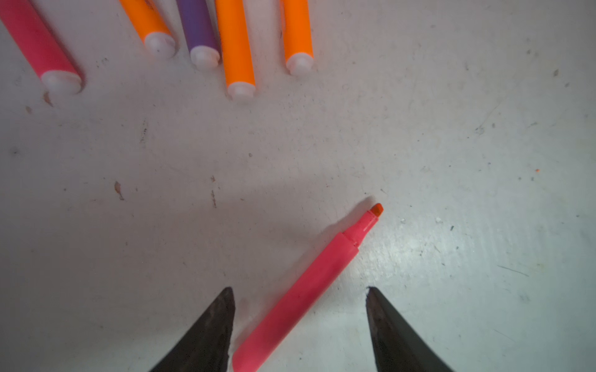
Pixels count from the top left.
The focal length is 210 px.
> If the gripper has to get away from the printed orange pen located at (154, 33), which way should it move vertically in the image, down or up?
Down.
> The gripper stays where it is. In which sideways direction in the picture should the printed orange pen located at (154, 33) be moved to line up with it?
Right.
> If the gripper moves right, does it get farther from the purple pen located at (201, 43)?
Yes.
